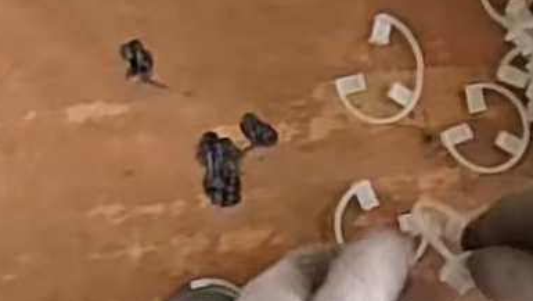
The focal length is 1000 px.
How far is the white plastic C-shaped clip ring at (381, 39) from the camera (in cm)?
48.9
